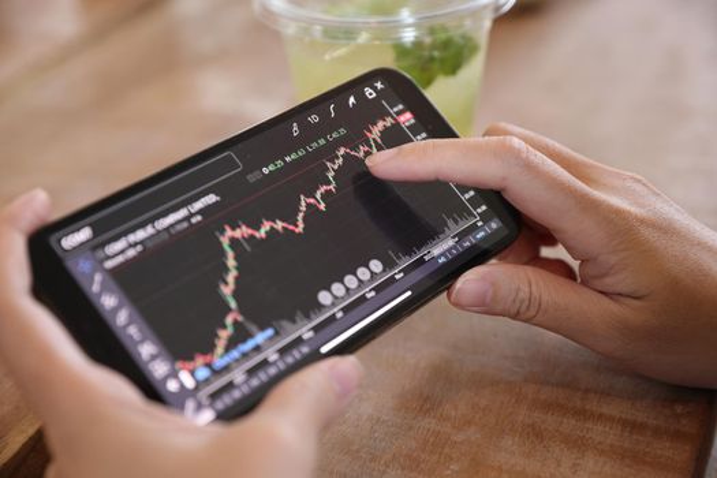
What's the z-distance of the smartphone from the camera, in cm?
41.5 cm.
Estimate the distance from the camera to point (45, 394). [cm]
35.4 cm.
Please tell me the depth of point (155, 235) as seen from the camera. [cm]
40.4 cm.
I'm trying to figure out if point (664, 138) or point (370, 328) is closer to the camera. Which?
Point (370, 328).
Can you measure the smartphone near (264, 249) to point (370, 328), in cm?
4.5 cm.
